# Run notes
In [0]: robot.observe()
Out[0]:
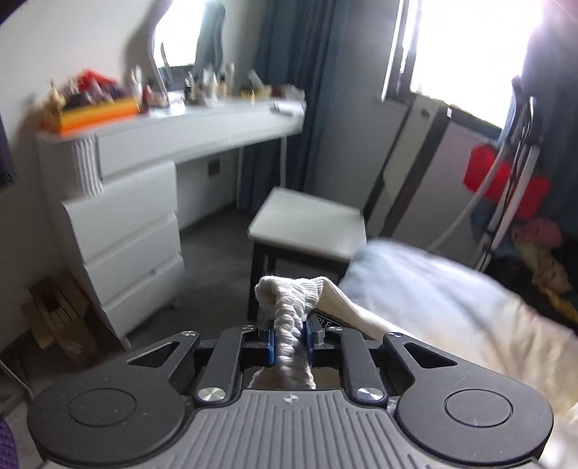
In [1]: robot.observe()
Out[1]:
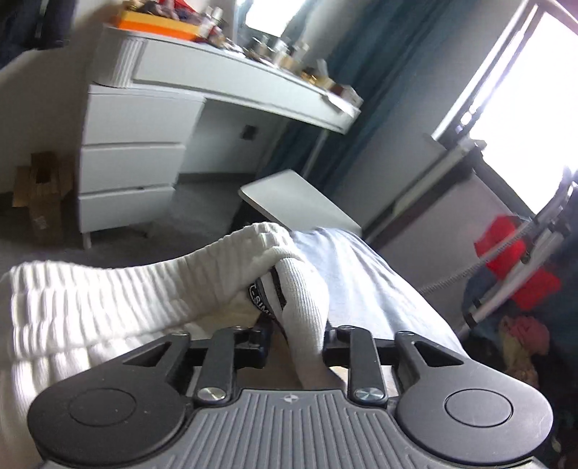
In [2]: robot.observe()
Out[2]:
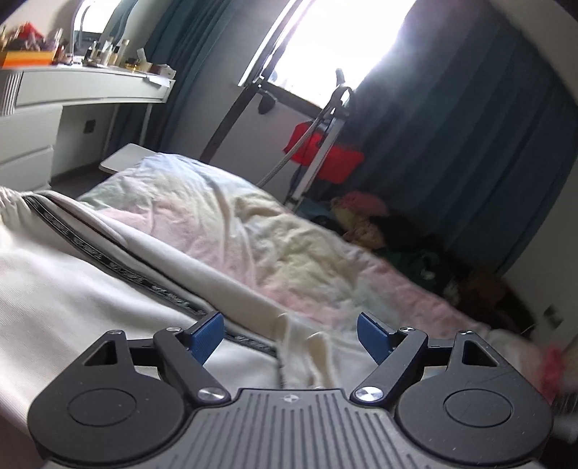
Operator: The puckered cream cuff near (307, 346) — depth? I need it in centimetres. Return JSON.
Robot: {"value_cm": 31.3}
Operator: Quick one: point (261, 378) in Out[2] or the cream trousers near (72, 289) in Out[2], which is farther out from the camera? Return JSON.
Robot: {"value": "point (261, 378) in Out[2]"}
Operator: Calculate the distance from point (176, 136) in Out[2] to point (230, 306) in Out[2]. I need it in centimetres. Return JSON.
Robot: {"value_cm": 176.3}
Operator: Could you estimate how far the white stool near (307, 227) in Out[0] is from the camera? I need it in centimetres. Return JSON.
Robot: {"value_cm": 92.4}
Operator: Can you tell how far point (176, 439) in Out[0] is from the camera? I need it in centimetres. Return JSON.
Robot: {"value_cm": 4.1}
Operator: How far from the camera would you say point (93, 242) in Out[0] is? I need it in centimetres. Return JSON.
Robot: {"value_cm": 58.3}
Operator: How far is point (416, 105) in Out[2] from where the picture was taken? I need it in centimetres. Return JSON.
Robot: {"value_cm": 128.9}
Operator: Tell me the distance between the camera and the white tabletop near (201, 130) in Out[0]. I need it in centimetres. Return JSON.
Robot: {"value_cm": 78.5}
